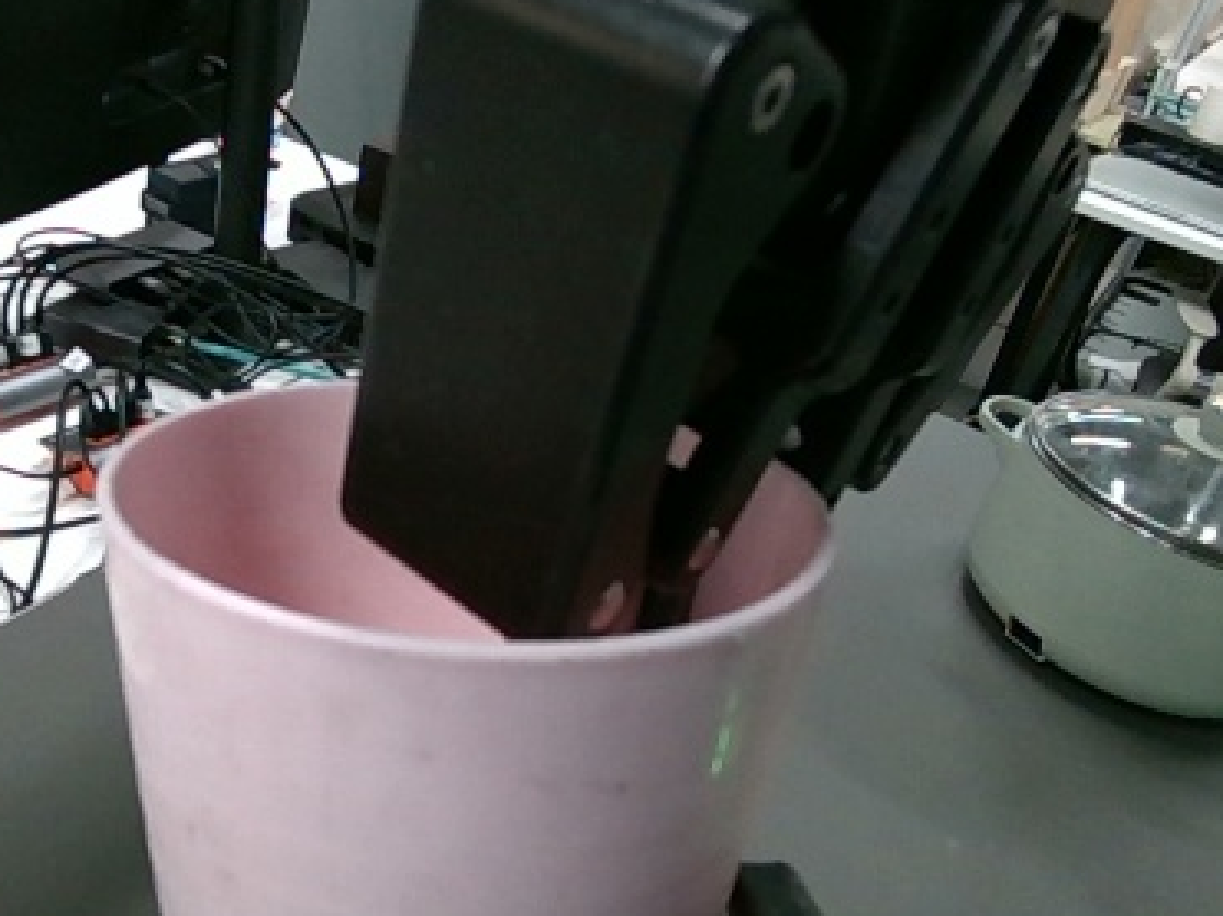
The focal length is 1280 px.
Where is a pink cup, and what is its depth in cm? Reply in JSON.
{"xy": [443, 845], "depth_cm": 12.0}
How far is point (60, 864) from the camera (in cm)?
62.0
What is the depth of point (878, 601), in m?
0.937
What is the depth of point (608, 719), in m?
0.115
